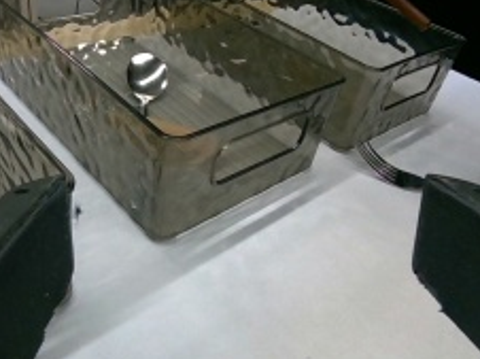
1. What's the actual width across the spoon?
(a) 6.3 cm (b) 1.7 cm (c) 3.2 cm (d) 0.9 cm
(c)
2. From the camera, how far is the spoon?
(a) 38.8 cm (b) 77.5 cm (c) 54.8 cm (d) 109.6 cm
(a)
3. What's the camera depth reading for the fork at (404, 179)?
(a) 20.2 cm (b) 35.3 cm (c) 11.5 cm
(b)
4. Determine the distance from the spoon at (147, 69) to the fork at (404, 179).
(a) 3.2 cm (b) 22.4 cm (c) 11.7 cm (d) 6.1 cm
(b)
